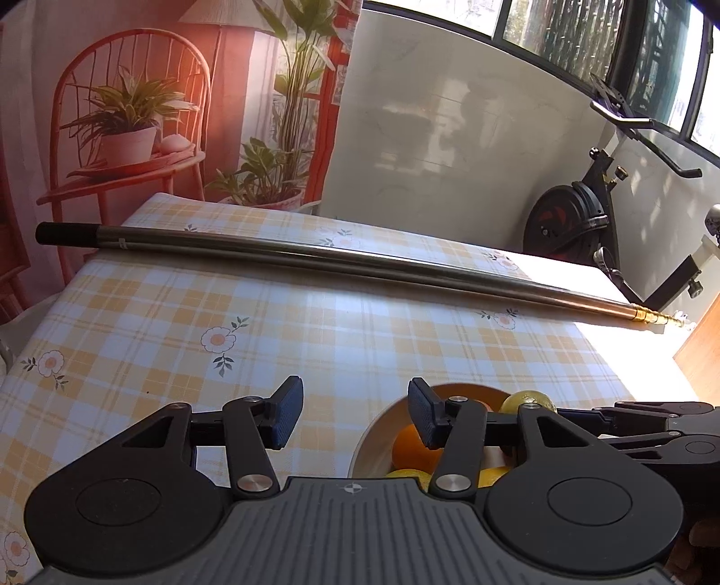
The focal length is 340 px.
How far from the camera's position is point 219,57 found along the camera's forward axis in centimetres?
62.2

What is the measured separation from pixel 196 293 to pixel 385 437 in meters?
0.230

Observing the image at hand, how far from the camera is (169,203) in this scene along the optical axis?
462 millimetres

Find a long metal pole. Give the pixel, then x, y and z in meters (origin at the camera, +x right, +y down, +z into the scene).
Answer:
(360, 266), at (0.007, -0.044, 0.380)

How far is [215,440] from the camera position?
8.8 cm

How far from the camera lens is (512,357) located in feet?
1.117

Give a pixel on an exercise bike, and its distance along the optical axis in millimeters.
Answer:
[580, 225], 1051 millimeters

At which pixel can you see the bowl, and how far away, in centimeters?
(367, 443), 20.7 centimeters

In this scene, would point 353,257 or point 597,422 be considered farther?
point 353,257

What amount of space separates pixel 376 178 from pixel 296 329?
123.8cm

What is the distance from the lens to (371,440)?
21.1cm

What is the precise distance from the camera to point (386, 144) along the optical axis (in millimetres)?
1299

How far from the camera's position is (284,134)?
3.066 ft

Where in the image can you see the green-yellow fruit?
[527, 397]

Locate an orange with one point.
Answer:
(412,446)

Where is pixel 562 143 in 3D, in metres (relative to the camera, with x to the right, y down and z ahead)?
(0.997, -0.774, 1.251)

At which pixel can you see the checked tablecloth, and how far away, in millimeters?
(315,333), 311 millimeters

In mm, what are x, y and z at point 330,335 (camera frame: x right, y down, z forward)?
(-22, 29, 313)

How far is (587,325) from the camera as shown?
424 mm

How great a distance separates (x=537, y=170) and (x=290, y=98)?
1183 mm

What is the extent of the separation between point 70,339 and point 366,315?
0.300 meters

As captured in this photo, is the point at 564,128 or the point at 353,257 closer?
the point at 353,257

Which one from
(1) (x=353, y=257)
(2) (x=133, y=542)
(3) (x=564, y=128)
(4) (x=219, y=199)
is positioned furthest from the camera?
(3) (x=564, y=128)
